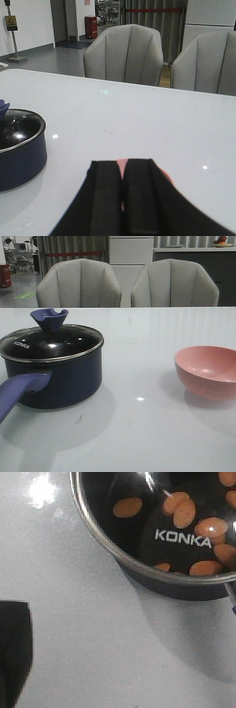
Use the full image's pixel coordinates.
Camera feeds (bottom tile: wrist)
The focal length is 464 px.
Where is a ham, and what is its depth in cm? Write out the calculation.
Pixel: (214, 527)
Edges: (195, 526), (227, 526)
Size in the image = 227 − 195 = 32 px
Real size ≈ 2.6 cm
Depth = focal length × real size / size in the image = 464 × 2.6 / 32 = 37.7 cm
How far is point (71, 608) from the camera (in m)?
0.370
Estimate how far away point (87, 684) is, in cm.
35.0
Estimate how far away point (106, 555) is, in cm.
38.5
